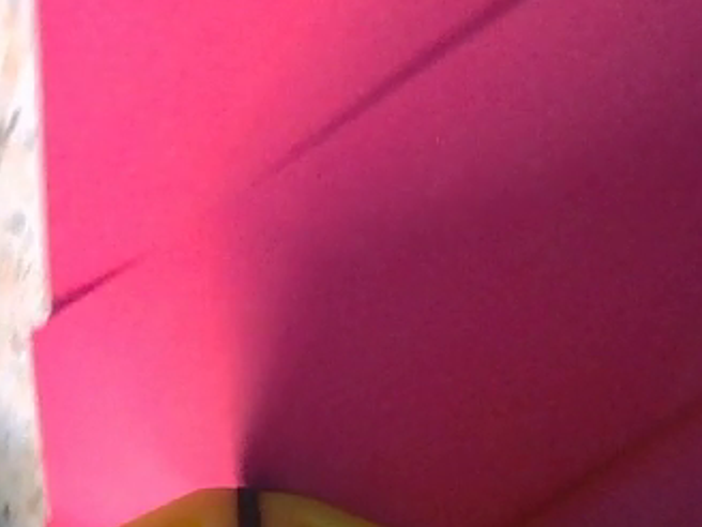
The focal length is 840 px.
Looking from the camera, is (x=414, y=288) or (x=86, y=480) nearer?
(x=414, y=288)

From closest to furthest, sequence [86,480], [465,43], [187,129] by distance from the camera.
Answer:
[465,43] < [187,129] < [86,480]

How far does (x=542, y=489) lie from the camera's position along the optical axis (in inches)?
2.71

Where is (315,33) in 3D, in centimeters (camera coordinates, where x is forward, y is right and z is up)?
(6.6, -0.3, 1.8)

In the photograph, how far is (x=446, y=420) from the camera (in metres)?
0.072

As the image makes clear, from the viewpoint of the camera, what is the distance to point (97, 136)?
0.292 feet

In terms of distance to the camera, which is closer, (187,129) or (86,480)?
(187,129)

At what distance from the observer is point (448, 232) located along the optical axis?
0.066 meters

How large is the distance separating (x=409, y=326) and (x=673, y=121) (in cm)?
2.7

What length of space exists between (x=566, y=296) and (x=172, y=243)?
43 millimetres

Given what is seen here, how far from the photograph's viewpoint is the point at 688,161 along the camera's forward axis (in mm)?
53

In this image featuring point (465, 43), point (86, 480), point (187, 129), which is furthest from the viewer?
point (86, 480)

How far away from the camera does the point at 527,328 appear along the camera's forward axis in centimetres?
6.5

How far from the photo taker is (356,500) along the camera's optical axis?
3.29 inches

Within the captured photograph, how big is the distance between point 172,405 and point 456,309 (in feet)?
0.145

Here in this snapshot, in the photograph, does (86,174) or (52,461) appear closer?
(86,174)

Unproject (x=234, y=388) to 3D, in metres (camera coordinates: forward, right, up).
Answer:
(0.089, -0.013, -0.013)

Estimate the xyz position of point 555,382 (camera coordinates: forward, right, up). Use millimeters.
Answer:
(65, 15, -9)

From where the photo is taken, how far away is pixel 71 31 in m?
0.085

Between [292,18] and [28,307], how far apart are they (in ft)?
0.220

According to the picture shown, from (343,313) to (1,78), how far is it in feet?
0.180

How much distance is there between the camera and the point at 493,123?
60 mm
